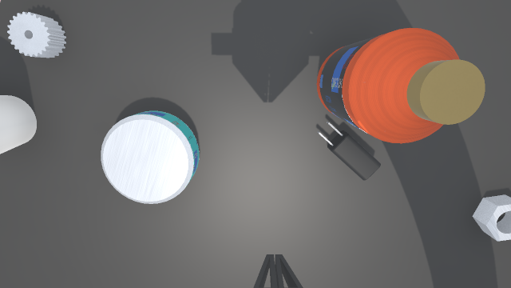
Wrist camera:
Measured at the fingertips, my distance to the bottle is 111 mm.
Seen from the wrist camera, the spot at pixel [78, 174] is offset from the fingertips by 193 mm left.
Measured sideways from the fingers, the position of the nut is 222 mm right.
Compared with the fingertips, the gear sits off to the side by 198 mm left.
The gap from the gripper tips to the charger is around 161 mm.
The left-right offset of the can with respect to the end effector is 104 mm left.
